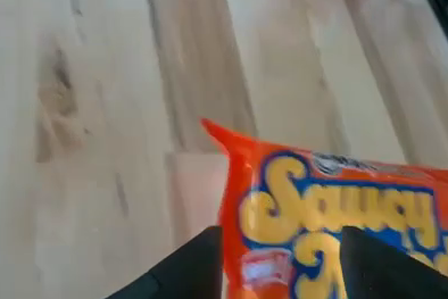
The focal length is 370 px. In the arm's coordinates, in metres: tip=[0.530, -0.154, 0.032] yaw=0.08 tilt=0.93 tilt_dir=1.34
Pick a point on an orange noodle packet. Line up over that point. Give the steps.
Orange noodle packet: at (300, 192)
Spot straight below the gripper: (278, 251)
Error right in the picture ≈ 0.008 m
Error up in the picture ≈ 0.020 m
Picture right, in the arm's axes = (cos(yaw), sin(yaw)) = (cos(0.08), sin(0.08)) = (0.997, 0.080)
Picture up, in the arm's axes = (-sin(yaw), cos(yaw)) = (-0.080, 0.997)
Move = error right × picture right + error up × picture up = 0.008 × (0.997, 0.080) + 0.020 × (-0.080, 0.997) = (0.006, 0.021) m
Target = tip + move = (0.530, -0.154) + (0.006, 0.021) = (0.536, -0.133) m
Distance to move = √(0.006² + 0.021²) = 0.022 m
Lined up already (within 0.02 m)? 0.022 ≥ 0.02, so no
